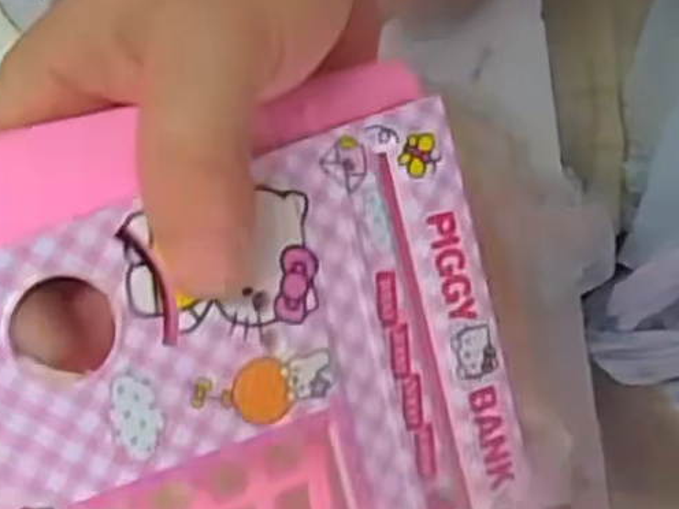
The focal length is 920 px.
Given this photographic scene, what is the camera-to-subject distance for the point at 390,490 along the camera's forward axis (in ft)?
0.69

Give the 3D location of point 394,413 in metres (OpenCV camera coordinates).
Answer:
(0.012, 0.035, 0.211)

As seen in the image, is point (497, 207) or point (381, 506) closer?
point (381, 506)

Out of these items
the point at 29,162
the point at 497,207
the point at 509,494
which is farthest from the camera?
the point at 497,207

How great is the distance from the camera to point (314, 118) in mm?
208

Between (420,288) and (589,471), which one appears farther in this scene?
(589,471)

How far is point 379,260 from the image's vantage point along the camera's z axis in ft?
0.69

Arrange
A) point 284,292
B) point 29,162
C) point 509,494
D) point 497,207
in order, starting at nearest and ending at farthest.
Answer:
point 29,162
point 284,292
point 509,494
point 497,207

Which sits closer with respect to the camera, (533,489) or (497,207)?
(533,489)

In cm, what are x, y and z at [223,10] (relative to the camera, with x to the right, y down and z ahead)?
(-2.2, -4.8, 17.5)

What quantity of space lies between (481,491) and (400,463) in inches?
0.90

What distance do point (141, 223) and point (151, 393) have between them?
0.03 meters

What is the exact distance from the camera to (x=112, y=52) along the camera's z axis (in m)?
0.18

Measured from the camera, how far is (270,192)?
19.6 centimetres

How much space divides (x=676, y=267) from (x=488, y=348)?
0.10 meters

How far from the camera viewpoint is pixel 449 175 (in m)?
0.21

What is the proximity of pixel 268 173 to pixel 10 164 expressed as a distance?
0.177 ft

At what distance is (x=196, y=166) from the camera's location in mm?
169

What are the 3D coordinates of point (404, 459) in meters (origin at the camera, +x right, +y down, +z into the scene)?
(0.014, 0.045, 0.212)

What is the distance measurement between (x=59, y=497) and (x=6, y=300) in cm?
3.9

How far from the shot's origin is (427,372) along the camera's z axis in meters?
0.21

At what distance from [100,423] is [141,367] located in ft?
0.04

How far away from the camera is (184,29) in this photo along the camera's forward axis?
0.561 ft
